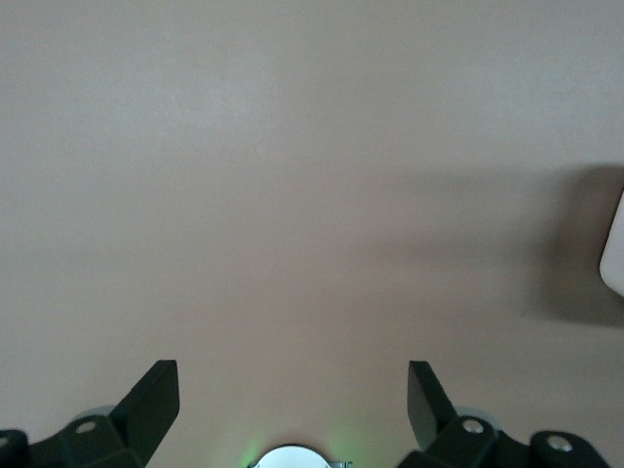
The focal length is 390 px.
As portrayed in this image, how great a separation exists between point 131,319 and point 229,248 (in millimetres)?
216

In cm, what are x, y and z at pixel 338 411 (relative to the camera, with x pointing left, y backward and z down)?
(-4.6, -66.8, 30.7)

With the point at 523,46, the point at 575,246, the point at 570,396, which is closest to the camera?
the point at 523,46

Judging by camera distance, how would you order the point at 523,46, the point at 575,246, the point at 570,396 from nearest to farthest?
the point at 523,46, the point at 575,246, the point at 570,396

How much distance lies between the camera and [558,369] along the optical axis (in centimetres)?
62.9

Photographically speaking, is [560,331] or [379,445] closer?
[560,331]

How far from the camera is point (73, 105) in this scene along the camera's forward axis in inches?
22.69

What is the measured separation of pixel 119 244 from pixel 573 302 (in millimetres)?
724

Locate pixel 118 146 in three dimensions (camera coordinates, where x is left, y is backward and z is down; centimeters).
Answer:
(28.9, -58.6, -13.1)

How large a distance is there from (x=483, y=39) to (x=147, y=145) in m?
0.500

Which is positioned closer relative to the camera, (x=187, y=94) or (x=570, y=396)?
(x=187, y=94)

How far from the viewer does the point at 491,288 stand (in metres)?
0.605

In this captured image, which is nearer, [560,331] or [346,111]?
[346,111]

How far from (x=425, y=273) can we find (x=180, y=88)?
1.493ft

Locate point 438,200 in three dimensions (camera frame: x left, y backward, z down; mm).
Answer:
(-188, -577, -49)

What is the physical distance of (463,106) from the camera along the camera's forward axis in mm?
549

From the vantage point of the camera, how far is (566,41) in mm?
523

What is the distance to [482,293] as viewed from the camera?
60.7 cm

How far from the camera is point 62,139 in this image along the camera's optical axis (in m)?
0.589

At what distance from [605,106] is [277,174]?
18.76 inches

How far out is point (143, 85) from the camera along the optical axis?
56.3cm

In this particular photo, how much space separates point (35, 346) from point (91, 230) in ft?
0.809

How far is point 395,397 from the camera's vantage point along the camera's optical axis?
0.655m
